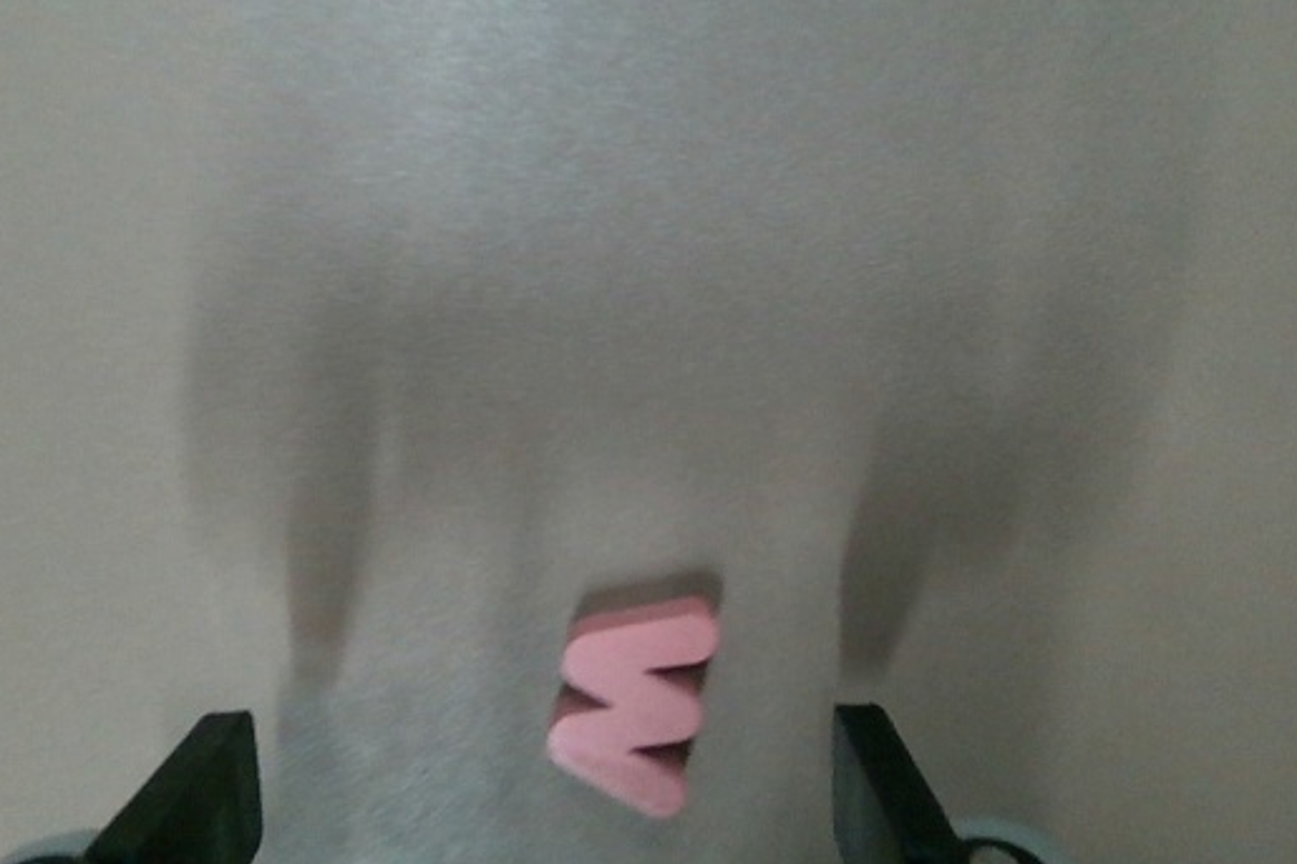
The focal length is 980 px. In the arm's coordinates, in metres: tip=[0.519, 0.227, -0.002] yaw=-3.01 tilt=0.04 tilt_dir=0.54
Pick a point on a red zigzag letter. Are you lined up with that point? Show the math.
Red zigzag letter: at (598, 741)
Going straight down, the gripper lands at: (548, 721)
Gap right in the picture ≈ 0.009 m
Gap up in the picture ≈ -0.002 m
Picture right, in the arm's axes = (cos(yaw), sin(yaw)) = (cos(-3.01), sin(-3.01)) = (-0.991, -0.131)
Picture up, in the arm's axes = (-sin(yaw), cos(yaw)) = (0.131, -0.991)
Move = gap right · picture right + gap up · picture up = 0.009 · (-0.991, -0.131) + (-0.002) · (0.131, -0.991) = (-0.009, 0.001) m
New position = tip + move = (0.519, 0.227) + (-0.009, 0.001) = (0.510, 0.228) m
Length of the move = √((-0.009)² + 0.001²) = 0.009 m
Lined up (within 0.02 m)? 0.009 < 0.02, so yes
